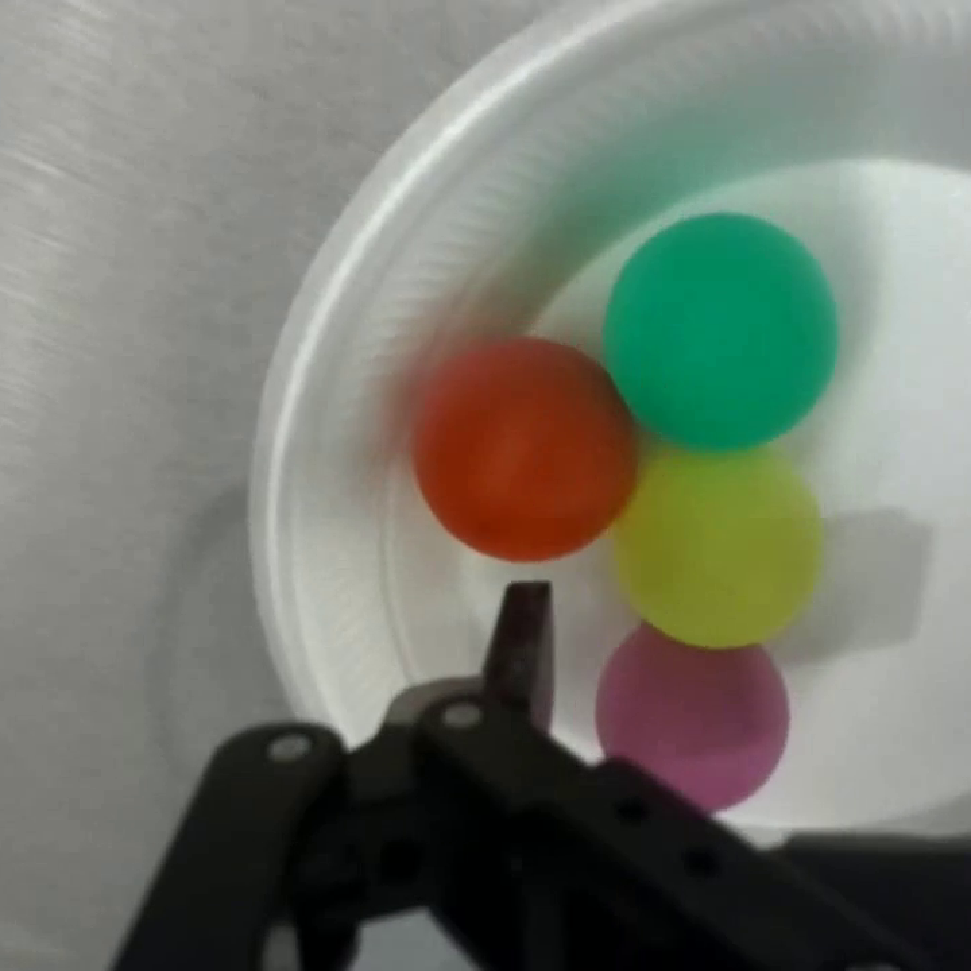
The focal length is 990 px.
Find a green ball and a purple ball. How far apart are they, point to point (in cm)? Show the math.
Green ball: pixel (722, 332), depth ≈ 15.4 cm
Purple ball: pixel (692, 714), depth ≈ 18.7 cm
Difference across the image ≈ 6.7 cm
Depth difference = 18.7 - 15.4 = 3.3 cm
Straight-line distance = √(difference across the image² + depth difference²) = √(6.7² + 3.3²) = 7.5 cm
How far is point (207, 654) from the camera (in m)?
0.217
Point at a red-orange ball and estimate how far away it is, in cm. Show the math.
Position in the image: (525, 448)
Edge pixels: (462, 344), (579, 547)
Apparent span = √((579 - 462)² + (547 - 344)²) = 234 px
Actual span ≈ 4.0 cm
Depth = focal length × actual span / apparent span = 990 × 4.0 / 234 = 16.9 cm
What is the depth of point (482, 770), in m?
0.105
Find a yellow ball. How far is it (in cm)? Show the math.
Position in the image: (719, 546)
Edge pixels: (612, 545), (821, 550)
Apparent span = √((821 - 612)² + (550 - 545)²) = 209 px
Actual span ≈ 3.7 cm
Depth = focal length × actual span / apparent span = 990 × 3.7 / 209 = 17.5 cm
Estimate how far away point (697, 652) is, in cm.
19.0
